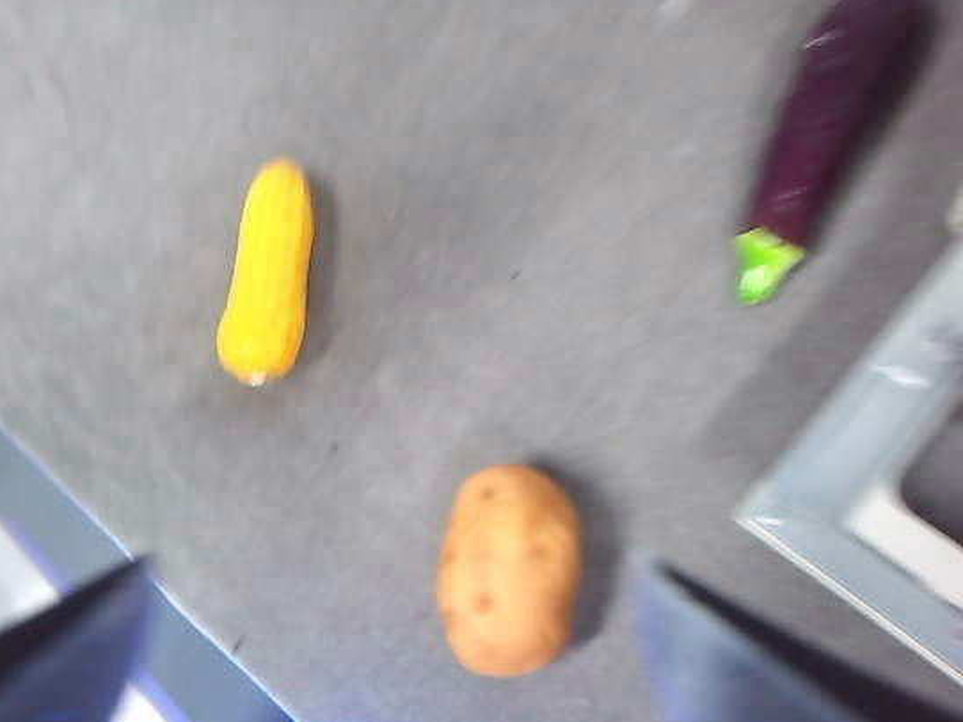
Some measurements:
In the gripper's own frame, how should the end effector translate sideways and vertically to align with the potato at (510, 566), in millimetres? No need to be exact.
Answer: right 44 millimetres / down 108 millimetres
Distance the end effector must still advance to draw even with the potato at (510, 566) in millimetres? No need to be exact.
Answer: 177 millimetres
